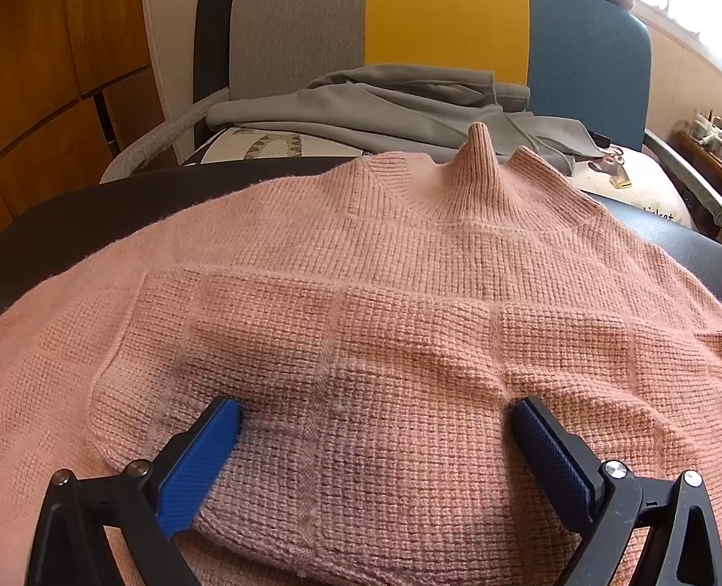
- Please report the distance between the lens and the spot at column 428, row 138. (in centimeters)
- approximately 48.4 centimeters
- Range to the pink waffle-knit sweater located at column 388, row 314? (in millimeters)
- approximately 126 millimeters
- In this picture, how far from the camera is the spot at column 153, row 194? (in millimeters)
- approximately 270 millimeters
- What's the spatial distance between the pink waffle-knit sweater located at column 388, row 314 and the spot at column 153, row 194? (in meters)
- approximately 0.289 meters
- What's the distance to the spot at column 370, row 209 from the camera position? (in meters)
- approximately 0.188 meters
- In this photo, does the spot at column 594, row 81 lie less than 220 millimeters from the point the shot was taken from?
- no
